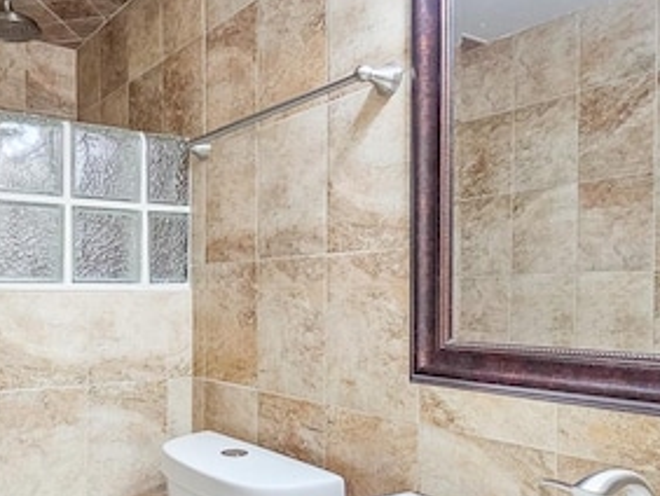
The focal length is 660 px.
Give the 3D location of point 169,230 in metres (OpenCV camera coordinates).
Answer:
(-0.42, -0.04, 1.71)

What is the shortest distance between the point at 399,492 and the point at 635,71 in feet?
2.35

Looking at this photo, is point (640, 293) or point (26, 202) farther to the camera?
point (26, 202)

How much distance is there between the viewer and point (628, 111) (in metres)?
1.00

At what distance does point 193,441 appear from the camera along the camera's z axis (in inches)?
56.4

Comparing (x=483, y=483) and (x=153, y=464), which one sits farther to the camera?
(x=153, y=464)

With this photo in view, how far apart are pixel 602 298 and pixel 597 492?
292 millimetres

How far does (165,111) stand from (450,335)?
3.73ft

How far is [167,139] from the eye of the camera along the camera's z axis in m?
1.72

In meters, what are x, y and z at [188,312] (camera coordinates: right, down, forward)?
(-0.38, 0.17, 1.70)

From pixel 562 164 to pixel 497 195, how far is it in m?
0.10

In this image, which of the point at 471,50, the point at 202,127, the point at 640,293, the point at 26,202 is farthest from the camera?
the point at 202,127

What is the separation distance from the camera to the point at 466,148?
1154 millimetres

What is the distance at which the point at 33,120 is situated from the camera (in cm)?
150

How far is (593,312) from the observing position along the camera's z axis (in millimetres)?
992

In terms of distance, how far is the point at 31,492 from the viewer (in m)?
1.38

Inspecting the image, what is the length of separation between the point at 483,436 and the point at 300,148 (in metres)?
0.69

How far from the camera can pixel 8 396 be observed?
1.36 m

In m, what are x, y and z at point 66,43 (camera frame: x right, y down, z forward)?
(-0.96, -0.74, 2.39)

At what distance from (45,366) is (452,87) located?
1.02 metres

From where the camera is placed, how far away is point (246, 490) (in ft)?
3.81

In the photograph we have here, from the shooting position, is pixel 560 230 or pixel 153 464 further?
pixel 153 464

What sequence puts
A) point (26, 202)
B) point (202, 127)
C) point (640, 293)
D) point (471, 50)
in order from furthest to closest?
point (202, 127) → point (26, 202) → point (471, 50) → point (640, 293)
